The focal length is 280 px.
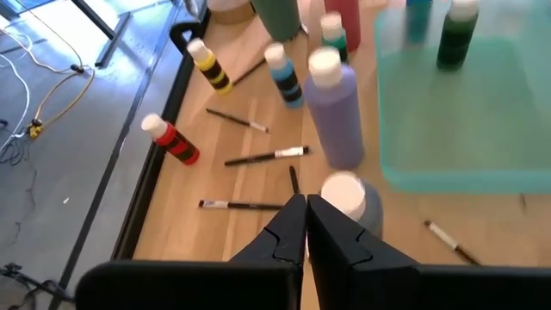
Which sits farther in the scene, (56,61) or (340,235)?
(56,61)

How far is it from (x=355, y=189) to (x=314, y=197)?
0.266 feet

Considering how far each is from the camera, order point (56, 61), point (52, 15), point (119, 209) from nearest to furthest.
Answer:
point (119, 209) < point (56, 61) < point (52, 15)

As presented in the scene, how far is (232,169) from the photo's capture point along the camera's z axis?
41.8cm

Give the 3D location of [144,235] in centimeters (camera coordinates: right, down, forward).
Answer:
(-19.8, 11.5, 41.0)

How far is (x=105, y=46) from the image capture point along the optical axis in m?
2.635

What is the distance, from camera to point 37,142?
7.356ft

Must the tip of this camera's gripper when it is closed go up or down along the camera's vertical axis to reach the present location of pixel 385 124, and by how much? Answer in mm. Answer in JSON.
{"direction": "up", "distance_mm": 64}

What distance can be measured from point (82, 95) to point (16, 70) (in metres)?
1.439

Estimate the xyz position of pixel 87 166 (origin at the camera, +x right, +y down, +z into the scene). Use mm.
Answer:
(-1310, 59, 1896)

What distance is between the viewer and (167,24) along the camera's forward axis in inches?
99.62

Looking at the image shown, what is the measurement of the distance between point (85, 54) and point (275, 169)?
313.6cm

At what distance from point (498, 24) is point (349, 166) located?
0.923 ft

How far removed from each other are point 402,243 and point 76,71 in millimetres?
3211

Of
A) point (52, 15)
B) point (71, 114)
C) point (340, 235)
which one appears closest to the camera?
point (340, 235)

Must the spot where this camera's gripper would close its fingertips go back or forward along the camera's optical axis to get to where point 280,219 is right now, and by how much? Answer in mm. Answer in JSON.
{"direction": "back", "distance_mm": 29}

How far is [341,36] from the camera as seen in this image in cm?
36.8

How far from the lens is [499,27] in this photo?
1.222ft

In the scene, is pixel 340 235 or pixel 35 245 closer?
pixel 340 235

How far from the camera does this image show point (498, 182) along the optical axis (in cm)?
25.7

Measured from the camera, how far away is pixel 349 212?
16.9 cm

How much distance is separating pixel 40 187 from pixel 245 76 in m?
2.190

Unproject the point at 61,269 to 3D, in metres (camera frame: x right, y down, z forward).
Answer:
(-1.199, 0.620, 1.526)

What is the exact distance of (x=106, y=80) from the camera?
7.814ft

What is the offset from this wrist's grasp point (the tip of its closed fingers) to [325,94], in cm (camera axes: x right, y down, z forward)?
(3.3, -7.6, 13.9)

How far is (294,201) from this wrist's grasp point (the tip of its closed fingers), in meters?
0.014

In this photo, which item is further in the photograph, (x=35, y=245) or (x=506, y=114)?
(x=35, y=245)
